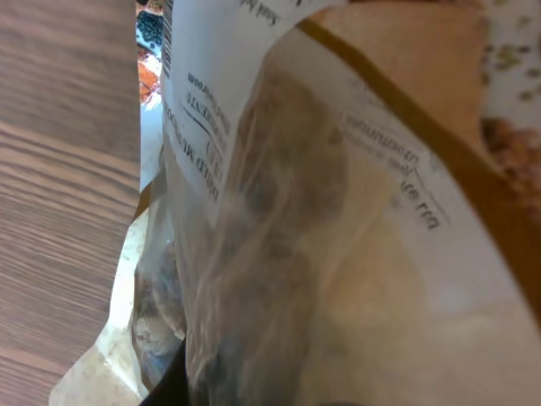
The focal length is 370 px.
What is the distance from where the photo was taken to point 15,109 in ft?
0.50

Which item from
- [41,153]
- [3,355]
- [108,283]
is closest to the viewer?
[41,153]

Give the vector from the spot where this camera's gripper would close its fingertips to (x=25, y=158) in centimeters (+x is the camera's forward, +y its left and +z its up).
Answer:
(6.9, 10.9, 5.5)

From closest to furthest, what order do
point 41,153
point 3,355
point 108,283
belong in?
1. point 41,153
2. point 108,283
3. point 3,355

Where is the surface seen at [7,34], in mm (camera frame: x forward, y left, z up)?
(139, 104, 66)

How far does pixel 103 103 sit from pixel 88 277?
0.322 feet

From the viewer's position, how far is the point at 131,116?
146 mm

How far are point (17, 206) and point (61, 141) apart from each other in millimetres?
51

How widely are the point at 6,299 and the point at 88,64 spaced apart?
0.533ft

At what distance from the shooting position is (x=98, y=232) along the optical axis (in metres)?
0.18

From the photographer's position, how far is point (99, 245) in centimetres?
18.0

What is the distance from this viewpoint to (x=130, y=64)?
136mm

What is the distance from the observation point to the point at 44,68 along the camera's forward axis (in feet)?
0.47

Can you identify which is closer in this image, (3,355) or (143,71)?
(143,71)

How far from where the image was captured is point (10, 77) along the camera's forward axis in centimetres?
14.7

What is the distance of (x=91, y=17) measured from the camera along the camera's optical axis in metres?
0.13

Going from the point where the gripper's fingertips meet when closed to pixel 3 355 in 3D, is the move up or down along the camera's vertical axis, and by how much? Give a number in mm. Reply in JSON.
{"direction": "down", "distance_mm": 72}

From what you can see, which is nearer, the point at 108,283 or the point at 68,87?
the point at 68,87

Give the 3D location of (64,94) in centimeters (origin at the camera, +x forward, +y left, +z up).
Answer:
(14.6, 8.4, 4.5)

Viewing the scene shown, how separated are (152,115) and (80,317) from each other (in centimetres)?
13.8

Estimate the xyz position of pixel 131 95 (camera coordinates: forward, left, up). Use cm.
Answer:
(14.1, 5.5, 4.2)

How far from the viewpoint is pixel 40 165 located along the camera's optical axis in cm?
16.5

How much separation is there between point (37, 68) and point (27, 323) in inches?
6.36

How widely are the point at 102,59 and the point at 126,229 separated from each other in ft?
0.25

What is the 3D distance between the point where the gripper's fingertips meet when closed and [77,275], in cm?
14.1
